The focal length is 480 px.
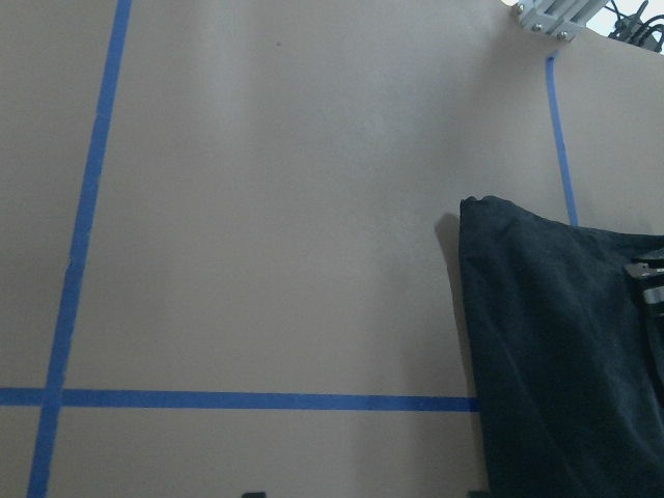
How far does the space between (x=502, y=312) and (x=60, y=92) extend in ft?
1.180

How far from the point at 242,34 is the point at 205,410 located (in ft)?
0.952

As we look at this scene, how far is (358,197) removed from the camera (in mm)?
378

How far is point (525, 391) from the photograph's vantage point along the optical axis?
1.191 ft

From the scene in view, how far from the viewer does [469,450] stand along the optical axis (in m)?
0.343

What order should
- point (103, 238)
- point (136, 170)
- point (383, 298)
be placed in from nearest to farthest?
point (103, 238)
point (136, 170)
point (383, 298)

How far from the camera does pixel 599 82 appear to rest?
1.686 feet

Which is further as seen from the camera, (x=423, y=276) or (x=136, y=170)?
(x=423, y=276)

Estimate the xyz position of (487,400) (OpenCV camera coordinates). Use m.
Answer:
(0.113, 0.109, 0.351)

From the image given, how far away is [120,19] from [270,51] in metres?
0.114

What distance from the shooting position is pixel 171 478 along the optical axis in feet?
0.921

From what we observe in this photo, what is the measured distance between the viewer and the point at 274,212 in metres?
0.353

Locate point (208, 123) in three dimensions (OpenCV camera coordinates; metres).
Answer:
(-0.092, -0.095, 0.358)

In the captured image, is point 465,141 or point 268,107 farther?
point 465,141

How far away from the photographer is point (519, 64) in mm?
484

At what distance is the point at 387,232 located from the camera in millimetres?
377

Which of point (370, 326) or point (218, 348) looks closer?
point (218, 348)

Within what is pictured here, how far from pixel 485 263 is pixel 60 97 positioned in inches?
13.12

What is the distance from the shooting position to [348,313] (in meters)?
0.346

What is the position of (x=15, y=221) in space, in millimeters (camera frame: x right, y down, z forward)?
(-196, -19, 297)

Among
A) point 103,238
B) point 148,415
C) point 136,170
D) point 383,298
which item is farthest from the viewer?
point 383,298

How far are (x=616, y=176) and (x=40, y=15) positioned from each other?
1.699ft

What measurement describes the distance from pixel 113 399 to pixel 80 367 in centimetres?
2.7
